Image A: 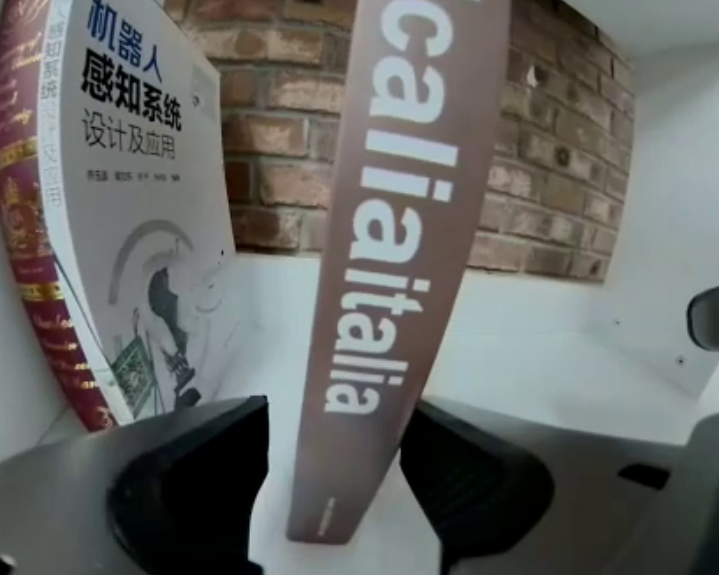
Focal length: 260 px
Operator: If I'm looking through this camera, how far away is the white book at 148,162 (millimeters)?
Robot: 106 millimetres
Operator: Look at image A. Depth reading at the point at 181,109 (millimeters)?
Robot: 132 millimetres
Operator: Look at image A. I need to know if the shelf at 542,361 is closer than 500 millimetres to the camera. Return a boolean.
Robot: True
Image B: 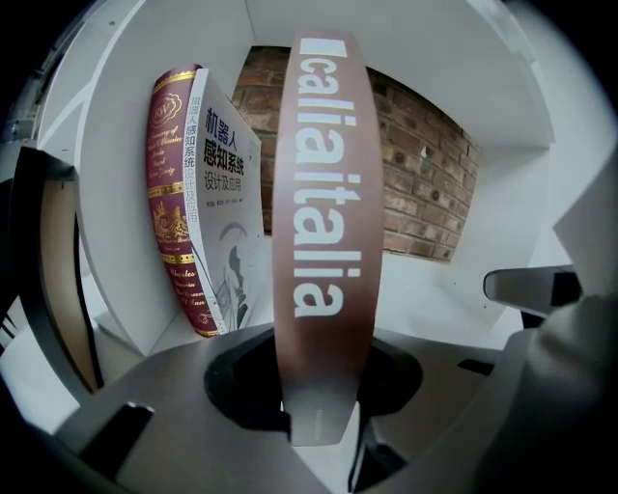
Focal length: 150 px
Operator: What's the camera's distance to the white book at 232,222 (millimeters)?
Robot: 150 millimetres
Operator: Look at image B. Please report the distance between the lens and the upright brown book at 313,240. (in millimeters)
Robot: 55 millimetres
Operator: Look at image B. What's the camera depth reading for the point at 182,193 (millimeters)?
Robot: 86 millimetres
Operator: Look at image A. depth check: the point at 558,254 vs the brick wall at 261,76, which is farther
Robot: The point at 558,254
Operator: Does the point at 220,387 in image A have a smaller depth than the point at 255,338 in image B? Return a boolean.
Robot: False
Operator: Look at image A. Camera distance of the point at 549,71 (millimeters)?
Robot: 305 millimetres
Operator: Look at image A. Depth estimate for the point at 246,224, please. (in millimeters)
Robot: 314 millimetres
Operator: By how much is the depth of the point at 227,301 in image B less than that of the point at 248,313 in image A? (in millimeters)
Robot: 141 millimetres
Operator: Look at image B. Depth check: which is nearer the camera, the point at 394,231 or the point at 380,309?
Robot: The point at 380,309
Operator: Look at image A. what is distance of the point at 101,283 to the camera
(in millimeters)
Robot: 77 millimetres
